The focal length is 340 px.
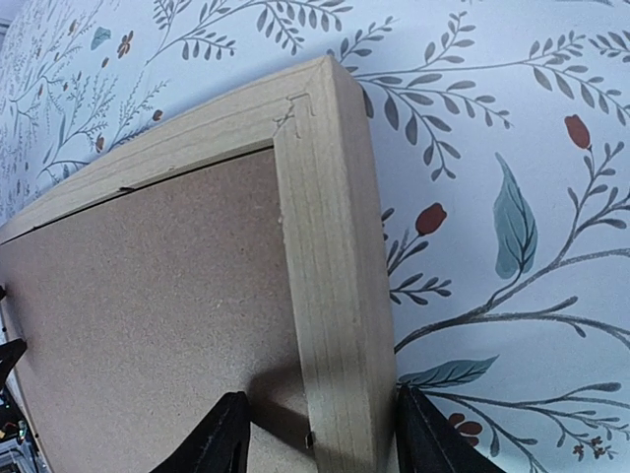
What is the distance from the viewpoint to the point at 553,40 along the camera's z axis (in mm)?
69

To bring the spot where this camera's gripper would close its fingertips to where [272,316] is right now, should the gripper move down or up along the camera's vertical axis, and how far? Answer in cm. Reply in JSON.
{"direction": "up", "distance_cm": 2.9}

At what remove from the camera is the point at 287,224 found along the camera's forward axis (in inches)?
3.21

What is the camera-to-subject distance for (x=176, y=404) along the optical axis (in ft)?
0.381

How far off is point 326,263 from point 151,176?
0.069 metres

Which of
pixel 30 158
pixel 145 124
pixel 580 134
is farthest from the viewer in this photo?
pixel 30 158

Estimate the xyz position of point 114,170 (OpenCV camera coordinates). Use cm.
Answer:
(-8.0, -2.5, 11.4)

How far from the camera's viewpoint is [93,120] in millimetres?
168

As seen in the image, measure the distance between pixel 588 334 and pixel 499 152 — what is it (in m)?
0.058

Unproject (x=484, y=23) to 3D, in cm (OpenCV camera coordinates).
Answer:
(5.0, -6.3, 7.8)

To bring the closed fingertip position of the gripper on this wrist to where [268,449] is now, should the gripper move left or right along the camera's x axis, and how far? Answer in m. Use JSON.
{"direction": "left", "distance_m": 0.018}

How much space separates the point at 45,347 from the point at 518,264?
0.923 feet

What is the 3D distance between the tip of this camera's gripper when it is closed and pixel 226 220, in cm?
6.4

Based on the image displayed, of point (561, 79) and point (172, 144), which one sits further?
point (172, 144)

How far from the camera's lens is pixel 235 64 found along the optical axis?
116 mm

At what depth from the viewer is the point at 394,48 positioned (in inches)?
3.56

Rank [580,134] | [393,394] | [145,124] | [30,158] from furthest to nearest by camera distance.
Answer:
1. [30,158]
2. [145,124]
3. [393,394]
4. [580,134]

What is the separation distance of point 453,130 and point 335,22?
55mm

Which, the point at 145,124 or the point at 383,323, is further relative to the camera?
the point at 145,124

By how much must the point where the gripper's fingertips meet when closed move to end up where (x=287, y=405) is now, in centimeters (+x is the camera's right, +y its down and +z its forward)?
(-1.0, 0.0, 0.1)

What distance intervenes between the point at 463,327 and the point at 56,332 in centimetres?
22.7

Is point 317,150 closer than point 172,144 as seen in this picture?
Yes

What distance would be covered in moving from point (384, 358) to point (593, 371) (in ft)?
0.211

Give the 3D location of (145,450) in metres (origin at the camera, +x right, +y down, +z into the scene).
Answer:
(-0.088, 0.110, 0.132)

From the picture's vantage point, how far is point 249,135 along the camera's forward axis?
0.280ft

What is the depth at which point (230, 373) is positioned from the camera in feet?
0.335

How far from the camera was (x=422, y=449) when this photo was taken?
6.6 cm
